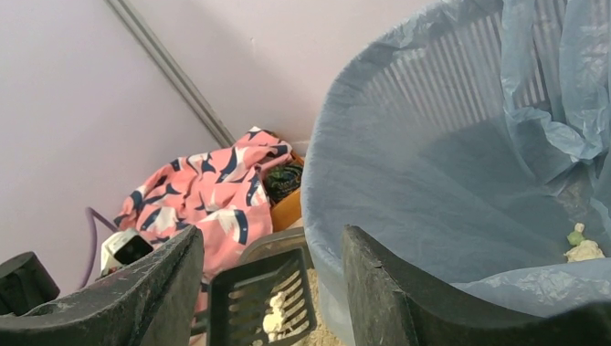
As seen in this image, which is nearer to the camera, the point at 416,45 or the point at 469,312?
the point at 469,312

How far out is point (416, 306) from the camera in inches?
2.99

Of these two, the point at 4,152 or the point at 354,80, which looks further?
the point at 4,152

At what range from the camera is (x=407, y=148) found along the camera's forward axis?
318 mm

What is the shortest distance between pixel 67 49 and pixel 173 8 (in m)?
0.219

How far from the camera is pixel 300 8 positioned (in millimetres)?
626

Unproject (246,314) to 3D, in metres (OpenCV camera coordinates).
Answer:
(-0.060, 0.143, 0.393)

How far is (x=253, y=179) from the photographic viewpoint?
0.659m

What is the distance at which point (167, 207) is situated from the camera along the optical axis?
76.8 cm

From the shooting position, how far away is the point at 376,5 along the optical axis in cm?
56.0

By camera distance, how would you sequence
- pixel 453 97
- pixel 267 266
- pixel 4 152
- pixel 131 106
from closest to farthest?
1. pixel 453 97
2. pixel 267 266
3. pixel 4 152
4. pixel 131 106

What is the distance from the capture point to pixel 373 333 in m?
0.104

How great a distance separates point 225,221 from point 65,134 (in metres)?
0.385

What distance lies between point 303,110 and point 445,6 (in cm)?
51.6

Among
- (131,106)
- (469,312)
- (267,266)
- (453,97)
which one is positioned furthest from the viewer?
(131,106)

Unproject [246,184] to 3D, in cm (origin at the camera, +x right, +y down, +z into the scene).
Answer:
(-10.0, 2.0, 65.8)

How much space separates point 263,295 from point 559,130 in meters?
0.299

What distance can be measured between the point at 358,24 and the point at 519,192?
14.43 inches

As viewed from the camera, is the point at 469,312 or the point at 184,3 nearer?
the point at 469,312

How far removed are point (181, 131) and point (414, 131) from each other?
71.7cm

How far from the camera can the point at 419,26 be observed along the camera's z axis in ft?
0.962

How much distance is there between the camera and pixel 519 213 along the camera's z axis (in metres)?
0.327

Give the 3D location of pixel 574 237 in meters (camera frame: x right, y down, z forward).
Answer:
(0.207, 0.050, 0.312)
